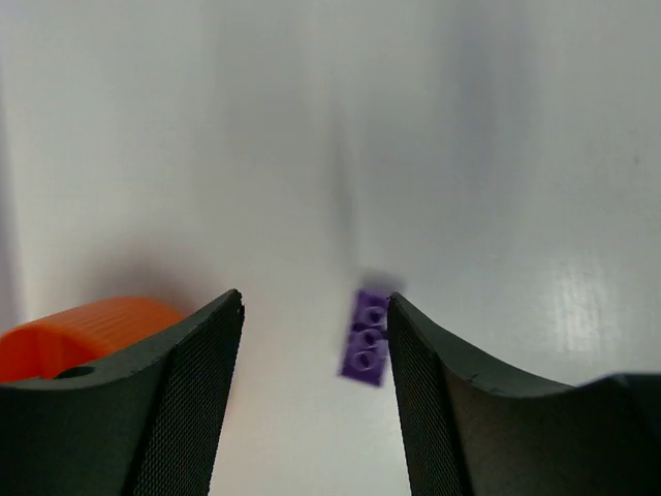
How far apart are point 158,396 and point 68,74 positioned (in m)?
0.39

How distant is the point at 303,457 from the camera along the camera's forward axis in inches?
12.65

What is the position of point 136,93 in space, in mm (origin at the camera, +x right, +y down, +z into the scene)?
(-162, -132, 338)

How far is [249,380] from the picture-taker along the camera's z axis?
0.33 m

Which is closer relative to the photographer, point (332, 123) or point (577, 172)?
point (577, 172)

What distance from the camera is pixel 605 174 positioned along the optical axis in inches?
9.98

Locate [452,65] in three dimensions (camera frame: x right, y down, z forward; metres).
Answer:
(0.084, -0.125, 0.272)

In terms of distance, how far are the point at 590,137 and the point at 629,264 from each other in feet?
0.28

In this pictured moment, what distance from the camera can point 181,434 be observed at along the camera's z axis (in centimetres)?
9.0

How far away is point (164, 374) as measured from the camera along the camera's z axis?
81 mm

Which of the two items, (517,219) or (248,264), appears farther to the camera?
(248,264)

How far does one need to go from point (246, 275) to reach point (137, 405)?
0.26m

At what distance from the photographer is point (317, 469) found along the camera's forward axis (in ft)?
1.05

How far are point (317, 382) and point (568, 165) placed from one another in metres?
0.23

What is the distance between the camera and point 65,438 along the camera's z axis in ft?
0.18

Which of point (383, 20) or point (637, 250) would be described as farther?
point (383, 20)

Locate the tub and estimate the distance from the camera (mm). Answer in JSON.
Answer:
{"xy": [84, 332], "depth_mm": 242}

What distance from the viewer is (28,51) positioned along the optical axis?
1.195 feet
